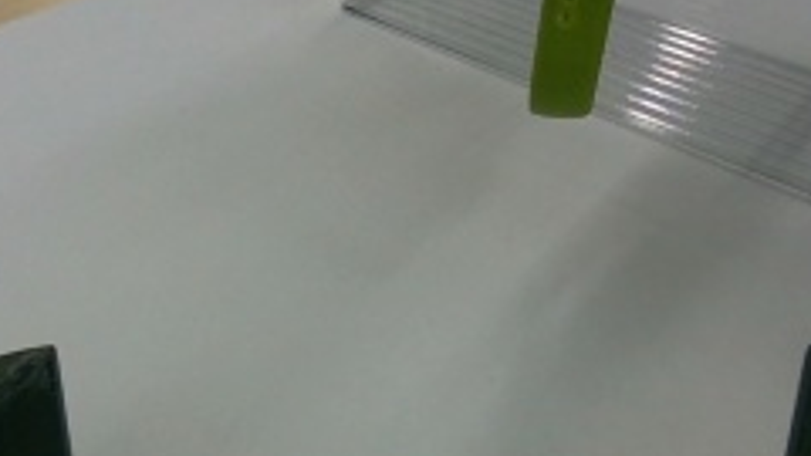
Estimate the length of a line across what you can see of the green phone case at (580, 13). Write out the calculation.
True size ≈ 1.5 cm
Endpoints: (541, 7), (611, 18)
Size in the image = √((611 - 541)² + (18 - 7)²) = 71 px
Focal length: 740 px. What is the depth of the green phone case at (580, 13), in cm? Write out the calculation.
Distance = focal length · true size / size in the image = 740 · 1.5 / 71 = 15.6 cm
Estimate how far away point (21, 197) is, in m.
0.266
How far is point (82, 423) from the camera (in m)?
0.202
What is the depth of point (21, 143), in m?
0.288
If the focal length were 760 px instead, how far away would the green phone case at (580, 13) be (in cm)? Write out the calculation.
Distance = focal length · true size / size in the image = 760 · 1.5 / 71 = 16.1 cm
